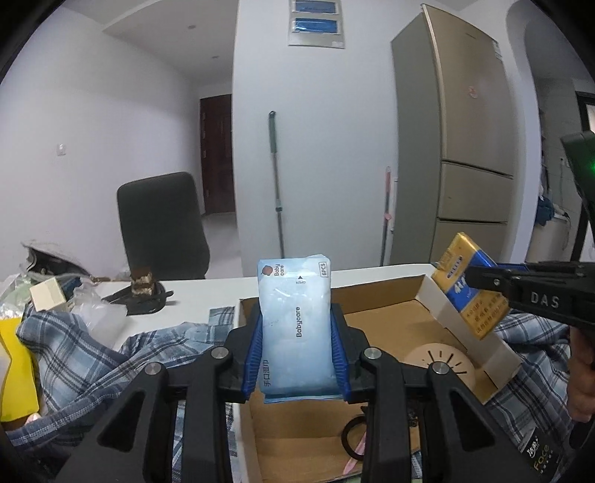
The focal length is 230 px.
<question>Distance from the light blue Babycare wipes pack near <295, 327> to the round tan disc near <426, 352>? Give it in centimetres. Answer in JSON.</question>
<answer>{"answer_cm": 16.0}</answer>
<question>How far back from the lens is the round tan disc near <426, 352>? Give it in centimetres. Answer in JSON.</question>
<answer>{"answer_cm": 18.1}</answer>
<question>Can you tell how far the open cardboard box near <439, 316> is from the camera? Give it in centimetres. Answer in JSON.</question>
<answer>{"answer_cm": 23.8}</answer>
